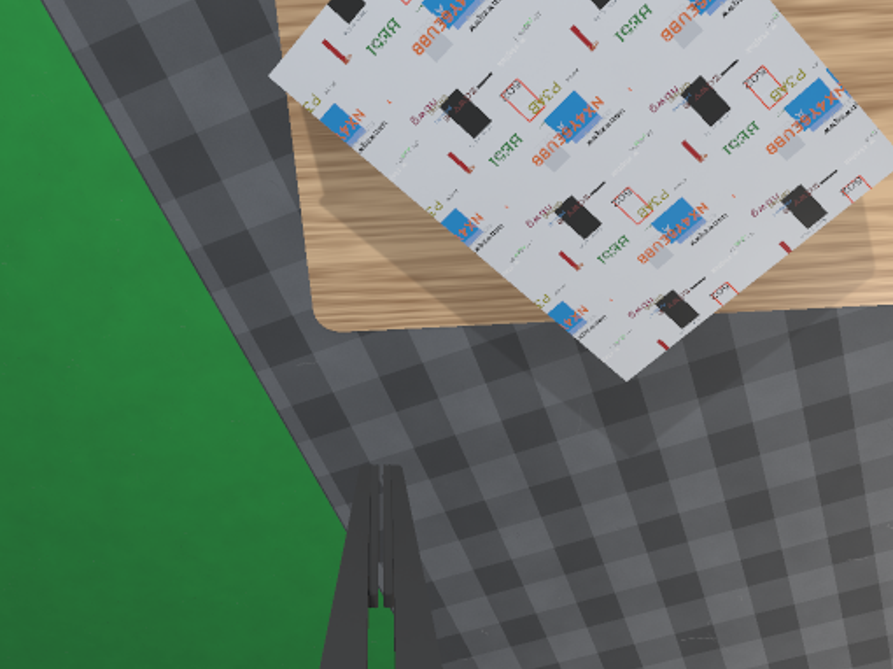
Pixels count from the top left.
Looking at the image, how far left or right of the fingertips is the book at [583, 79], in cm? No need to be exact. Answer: 7 cm to the right
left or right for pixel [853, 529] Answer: Right
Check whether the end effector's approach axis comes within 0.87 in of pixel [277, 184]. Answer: Nope
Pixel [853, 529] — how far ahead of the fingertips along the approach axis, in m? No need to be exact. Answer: 0.13 m
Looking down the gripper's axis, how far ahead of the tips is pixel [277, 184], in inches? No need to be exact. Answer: 5 in
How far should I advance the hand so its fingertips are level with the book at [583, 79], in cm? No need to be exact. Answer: 10 cm
